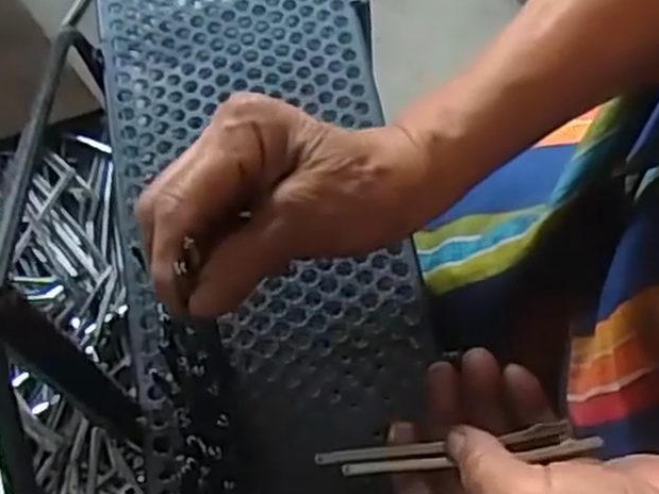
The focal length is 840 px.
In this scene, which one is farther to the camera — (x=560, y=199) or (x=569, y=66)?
(x=560, y=199)

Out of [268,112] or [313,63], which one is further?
[313,63]

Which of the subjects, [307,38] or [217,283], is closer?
[217,283]

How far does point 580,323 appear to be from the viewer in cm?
46.8

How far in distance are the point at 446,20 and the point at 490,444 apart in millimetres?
972

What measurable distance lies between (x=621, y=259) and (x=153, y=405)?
0.245m

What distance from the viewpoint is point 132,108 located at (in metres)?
0.458

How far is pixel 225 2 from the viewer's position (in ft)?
1.588

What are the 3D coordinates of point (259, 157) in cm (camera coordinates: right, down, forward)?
(-2.6, -3.3, 31.4)

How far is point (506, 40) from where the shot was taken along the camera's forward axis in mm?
353

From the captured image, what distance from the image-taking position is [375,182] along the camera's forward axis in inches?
12.74

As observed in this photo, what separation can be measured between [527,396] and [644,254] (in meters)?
0.103

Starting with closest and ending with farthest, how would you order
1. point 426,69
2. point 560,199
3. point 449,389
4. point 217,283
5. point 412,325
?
point 217,283 → point 449,389 → point 412,325 → point 560,199 → point 426,69

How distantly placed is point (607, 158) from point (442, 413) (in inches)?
7.41

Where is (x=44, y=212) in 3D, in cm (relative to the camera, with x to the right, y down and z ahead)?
(-17.0, -2.1, 51.0)

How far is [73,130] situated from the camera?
1.746ft

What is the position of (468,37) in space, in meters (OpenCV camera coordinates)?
(0.201, -0.301, 1.206)

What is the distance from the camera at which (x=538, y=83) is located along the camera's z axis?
0.344m

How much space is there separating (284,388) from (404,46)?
0.874 metres

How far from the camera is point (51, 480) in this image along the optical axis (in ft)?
1.390

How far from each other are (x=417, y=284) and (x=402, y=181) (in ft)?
0.300

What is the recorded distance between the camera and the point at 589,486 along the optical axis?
285 mm

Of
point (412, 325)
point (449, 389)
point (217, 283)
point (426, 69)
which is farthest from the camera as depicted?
point (426, 69)
